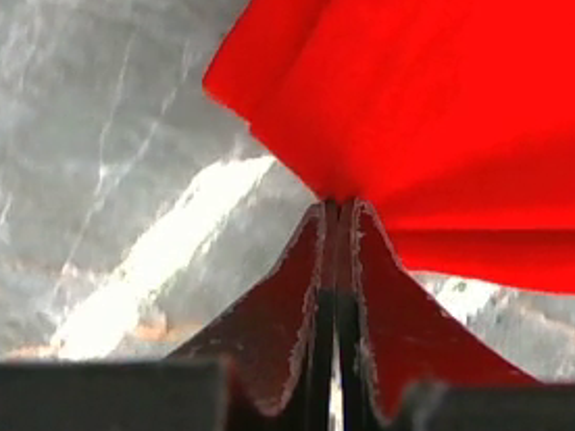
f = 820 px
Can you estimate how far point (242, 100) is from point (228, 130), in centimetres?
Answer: 0.8 cm
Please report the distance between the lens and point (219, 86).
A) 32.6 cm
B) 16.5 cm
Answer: B) 16.5 cm
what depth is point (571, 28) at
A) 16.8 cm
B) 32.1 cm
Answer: A) 16.8 cm
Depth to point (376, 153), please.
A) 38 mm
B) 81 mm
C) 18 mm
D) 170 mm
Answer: D) 170 mm
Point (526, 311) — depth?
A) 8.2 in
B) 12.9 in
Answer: A) 8.2 in
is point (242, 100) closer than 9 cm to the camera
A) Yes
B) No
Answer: B) No
